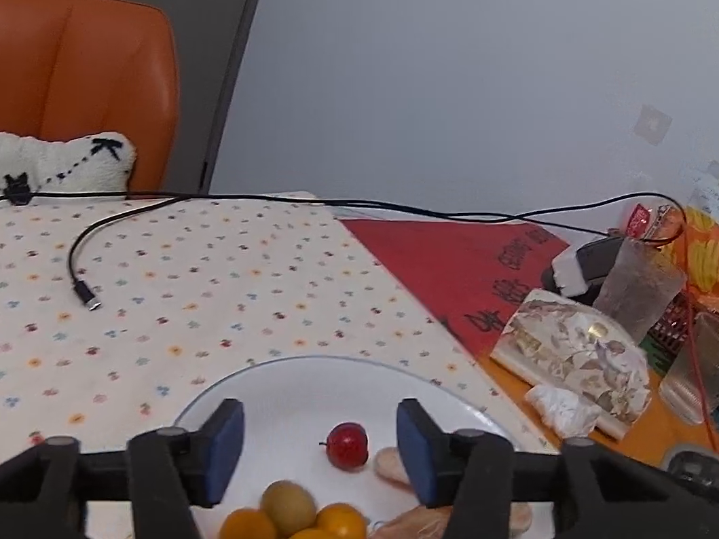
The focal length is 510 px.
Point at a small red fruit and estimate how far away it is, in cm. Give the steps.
Position in the image: (347, 442)
Endpoints: (328, 457), (367, 437)
Span in pixels = √((367 - 328)² + (457 - 437)²) = 44 px
True span ≈ 2.2 cm
Distance from the camera = focal length · true span / span in pixels = 510 · 2.2 / 44 = 25.5 cm
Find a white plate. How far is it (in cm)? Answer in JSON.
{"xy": [295, 399], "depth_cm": 26.2}
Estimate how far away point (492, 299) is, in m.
0.508
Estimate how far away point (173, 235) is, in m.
0.416
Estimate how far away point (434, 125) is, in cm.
99.7
